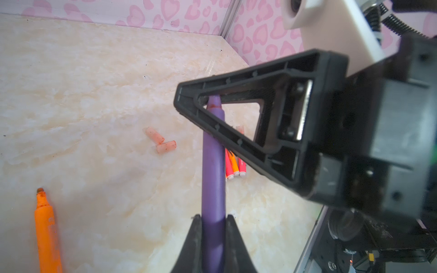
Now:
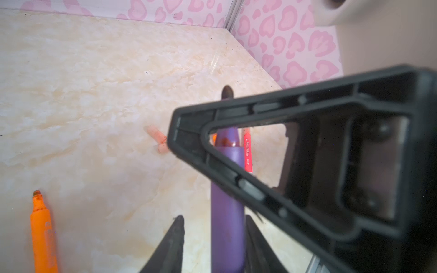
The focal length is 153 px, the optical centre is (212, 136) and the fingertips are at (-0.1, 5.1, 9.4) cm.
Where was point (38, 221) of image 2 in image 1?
[42, 216]
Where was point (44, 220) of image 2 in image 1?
[48, 216]
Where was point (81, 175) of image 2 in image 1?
[82, 174]
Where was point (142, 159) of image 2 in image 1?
[141, 159]
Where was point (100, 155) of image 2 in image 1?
[100, 155]
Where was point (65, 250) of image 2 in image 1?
[67, 244]
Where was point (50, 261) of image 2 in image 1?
[53, 255]
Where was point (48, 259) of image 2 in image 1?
[52, 252]
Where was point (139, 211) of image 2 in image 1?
[138, 208]
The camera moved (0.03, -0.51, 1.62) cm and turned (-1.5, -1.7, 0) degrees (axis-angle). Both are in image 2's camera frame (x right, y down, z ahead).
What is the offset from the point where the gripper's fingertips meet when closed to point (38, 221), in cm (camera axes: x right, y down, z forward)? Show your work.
In image 1: (42, 216)
Lens distortion: small
With the camera's turn undone = (42, 216) rotated by (1.5, 1.7, 0) degrees = (54, 209)
Disparity in x = 54 - 38 = 16 px
Pixels from centre = 54 - 212 = -158 px
Depth = (focal length * move right - pixels from centre * move ahead) / disparity = (153 * 0.03 - (-158) * 1.62) / 16 = (4.59 - (-255.96)) / 16 = 260.55 / 16 = 16.3 cm
Right of the camera ≈ -18.7 cm
Down from the camera ≈ 8.5 cm
Offset = (right, down, depth) - fingertips = (-18.7, 8.5, 16.3) - (-0.1, 5.1, 9.4) = (-18.6, 3.4, 6.9) cm
Between the fingers? no
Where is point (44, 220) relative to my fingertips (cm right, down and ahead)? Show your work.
In image 1: (48, 216)
Lens distortion: small
With the camera's turn undone = (48, 216) rotated by (1.5, 1.7, 0) degrees = (59, 209)
Disparity in x = 59 - 44 = 15 px
Pixels from centre = 59 - 212 = -153 px
Depth = (focal length * move right - pixels from centre * move ahead) / disparity = (153 * 0.03 - (-153) * 1.62) / 15 = (4.59 - (-247.86)) / 15 = 252.45 / 15 = 16.8 cm
Right of the camera ≈ -18.5 cm
Down from the camera ≈ 8.6 cm
Offset = (right, down, depth) - fingertips = (-18.5, 8.6, 16.8) - (-0.1, 5.1, 9.4) = (-18.4, 3.5, 7.4) cm
Between the fingers? no
